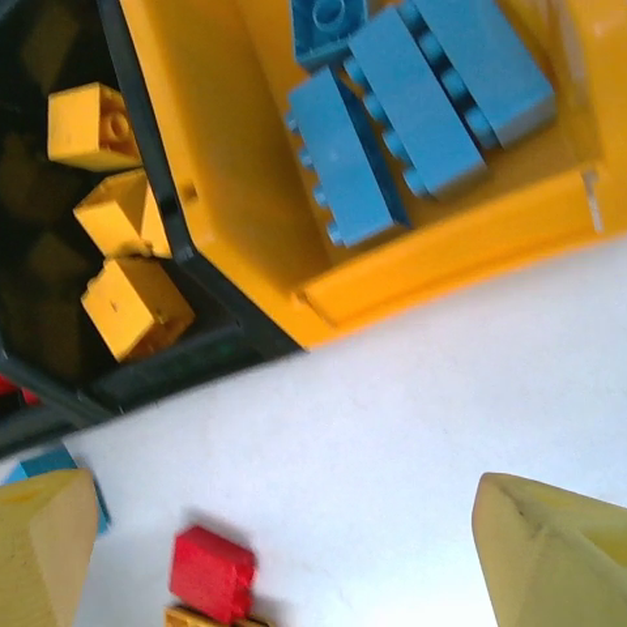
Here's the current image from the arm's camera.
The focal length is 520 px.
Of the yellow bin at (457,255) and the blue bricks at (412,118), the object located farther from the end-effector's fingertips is the blue bricks.
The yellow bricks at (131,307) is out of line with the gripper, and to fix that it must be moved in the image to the right.
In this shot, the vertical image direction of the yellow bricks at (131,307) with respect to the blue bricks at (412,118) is down.
